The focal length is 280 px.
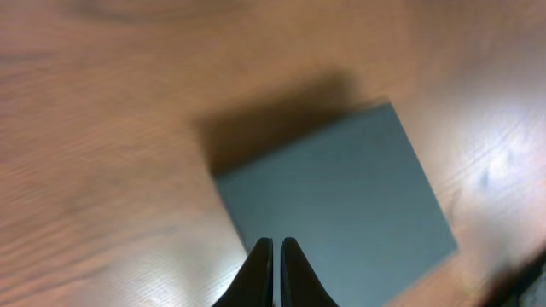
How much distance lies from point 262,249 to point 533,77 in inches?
25.49

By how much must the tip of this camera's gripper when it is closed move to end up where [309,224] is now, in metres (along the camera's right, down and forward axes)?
(0.035, 0.035, 0.176)

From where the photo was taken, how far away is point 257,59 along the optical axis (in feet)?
1.119

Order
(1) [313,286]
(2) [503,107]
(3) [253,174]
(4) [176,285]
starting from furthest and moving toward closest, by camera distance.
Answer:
(2) [503,107] → (4) [176,285] → (3) [253,174] → (1) [313,286]

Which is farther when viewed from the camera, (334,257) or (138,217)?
(138,217)

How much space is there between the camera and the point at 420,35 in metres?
0.417

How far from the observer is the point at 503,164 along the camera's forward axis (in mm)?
474

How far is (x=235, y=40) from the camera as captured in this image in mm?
333

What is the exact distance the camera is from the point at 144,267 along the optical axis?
305 mm

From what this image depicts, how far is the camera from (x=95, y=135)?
0.289 meters

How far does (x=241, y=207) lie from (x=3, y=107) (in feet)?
0.824

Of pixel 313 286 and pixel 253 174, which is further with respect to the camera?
pixel 253 174

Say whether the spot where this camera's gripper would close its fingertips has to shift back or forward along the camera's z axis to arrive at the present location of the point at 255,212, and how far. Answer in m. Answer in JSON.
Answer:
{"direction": "forward", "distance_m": 0.160}

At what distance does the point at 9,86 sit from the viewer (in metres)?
0.267

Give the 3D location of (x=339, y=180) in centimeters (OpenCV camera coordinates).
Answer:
(6.6, 2.7, 28.0)

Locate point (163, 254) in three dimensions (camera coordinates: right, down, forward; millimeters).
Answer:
(-126, 113, 310)

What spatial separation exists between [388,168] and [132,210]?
0.281 metres

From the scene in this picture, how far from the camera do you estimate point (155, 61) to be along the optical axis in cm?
30.6

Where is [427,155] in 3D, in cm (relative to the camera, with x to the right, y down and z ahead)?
(23.5, 0.2, 42.3)

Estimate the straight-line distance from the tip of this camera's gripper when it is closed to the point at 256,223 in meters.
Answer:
0.164

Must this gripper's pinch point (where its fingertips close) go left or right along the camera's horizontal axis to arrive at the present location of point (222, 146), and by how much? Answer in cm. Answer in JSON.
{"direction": "left", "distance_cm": 6.1}

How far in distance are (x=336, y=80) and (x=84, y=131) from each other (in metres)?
0.305

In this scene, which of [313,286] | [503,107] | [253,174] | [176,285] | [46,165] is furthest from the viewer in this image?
[503,107]

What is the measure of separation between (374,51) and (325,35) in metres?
0.078

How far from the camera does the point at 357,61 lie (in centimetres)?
38.4

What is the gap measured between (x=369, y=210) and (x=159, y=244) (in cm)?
23.4
